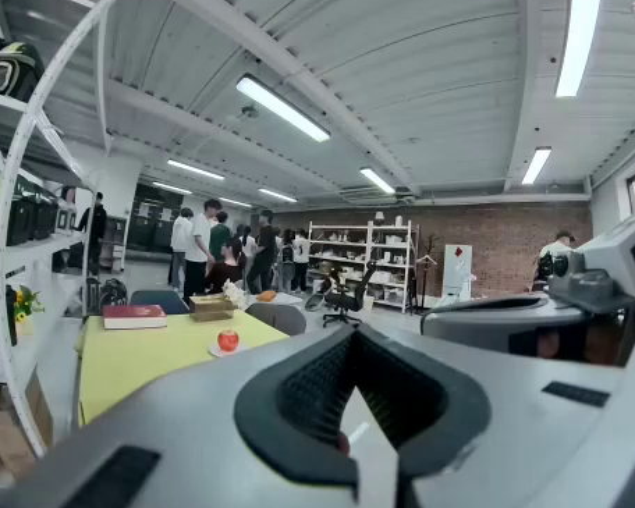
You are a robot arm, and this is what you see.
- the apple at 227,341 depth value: 2.5 feet
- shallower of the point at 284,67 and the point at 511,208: the point at 284,67
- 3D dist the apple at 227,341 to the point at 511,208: 17.2 feet
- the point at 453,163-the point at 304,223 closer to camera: the point at 453,163
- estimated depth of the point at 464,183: 11.7 feet
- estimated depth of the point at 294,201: 19.1 feet
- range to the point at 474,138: 7.0 feet
